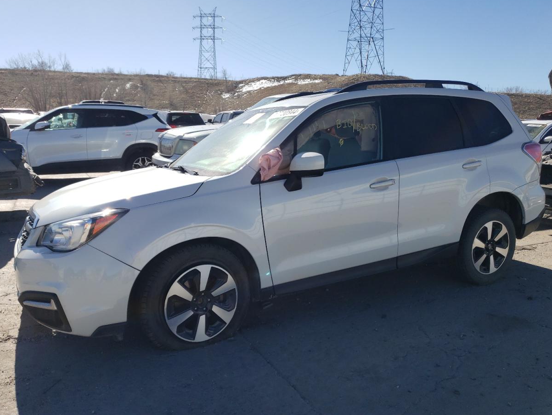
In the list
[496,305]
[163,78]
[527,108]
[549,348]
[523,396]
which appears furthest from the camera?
[163,78]

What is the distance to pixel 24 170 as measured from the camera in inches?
310

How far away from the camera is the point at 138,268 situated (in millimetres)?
3353

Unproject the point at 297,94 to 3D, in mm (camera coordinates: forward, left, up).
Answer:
(5099, -227, 1178)

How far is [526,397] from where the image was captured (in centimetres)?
305

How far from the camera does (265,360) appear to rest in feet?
11.6

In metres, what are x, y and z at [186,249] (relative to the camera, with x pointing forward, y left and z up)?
(3.50, 0.64, -0.30)

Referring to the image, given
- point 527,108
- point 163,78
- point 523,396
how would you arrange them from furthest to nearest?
point 163,78 > point 527,108 > point 523,396

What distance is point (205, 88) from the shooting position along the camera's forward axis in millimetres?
64182

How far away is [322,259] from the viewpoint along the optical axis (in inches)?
156

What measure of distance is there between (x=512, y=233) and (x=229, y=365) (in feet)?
10.5

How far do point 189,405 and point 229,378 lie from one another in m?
0.38

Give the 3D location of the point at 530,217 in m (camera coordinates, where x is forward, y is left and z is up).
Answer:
(5.00, -2.61, -0.11)

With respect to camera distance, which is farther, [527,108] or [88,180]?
[527,108]

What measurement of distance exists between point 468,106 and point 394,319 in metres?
2.23

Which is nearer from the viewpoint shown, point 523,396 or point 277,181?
point 523,396

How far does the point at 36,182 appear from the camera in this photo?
819 centimetres

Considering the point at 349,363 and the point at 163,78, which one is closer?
the point at 349,363

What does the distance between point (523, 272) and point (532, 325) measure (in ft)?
4.67

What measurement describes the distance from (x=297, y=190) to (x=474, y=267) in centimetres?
215

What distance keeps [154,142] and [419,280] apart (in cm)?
853

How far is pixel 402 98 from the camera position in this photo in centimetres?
450

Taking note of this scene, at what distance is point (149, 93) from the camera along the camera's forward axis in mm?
59886
